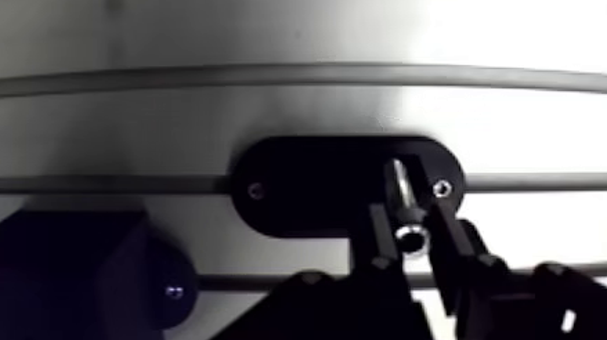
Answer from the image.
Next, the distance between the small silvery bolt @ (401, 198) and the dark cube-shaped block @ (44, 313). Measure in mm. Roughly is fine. around 143 millimeters
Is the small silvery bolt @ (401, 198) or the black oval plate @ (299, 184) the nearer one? the small silvery bolt
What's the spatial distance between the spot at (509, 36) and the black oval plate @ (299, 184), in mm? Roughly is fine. around 116 millimeters
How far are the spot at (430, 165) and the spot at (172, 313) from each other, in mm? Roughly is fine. around 140 millimeters
